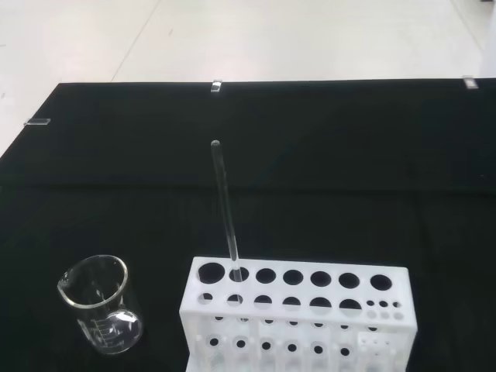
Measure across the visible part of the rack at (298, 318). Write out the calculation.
Actual size ≈ 22.7 cm
Edge pixels: (180, 314), (415, 314)
Size in the image = 415 - 180 = 235 px
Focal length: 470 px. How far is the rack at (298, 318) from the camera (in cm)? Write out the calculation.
Depth = focal length * actual size / size in the image = 470 * 22.7 / 235 = 45.4 cm
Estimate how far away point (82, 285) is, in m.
0.519
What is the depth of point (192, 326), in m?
0.489
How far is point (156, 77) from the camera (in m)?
2.122
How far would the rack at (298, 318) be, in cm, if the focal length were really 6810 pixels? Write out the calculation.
Depth = focal length * actual size / size in the image = 6810 * 22.7 / 235 = 657.8 cm
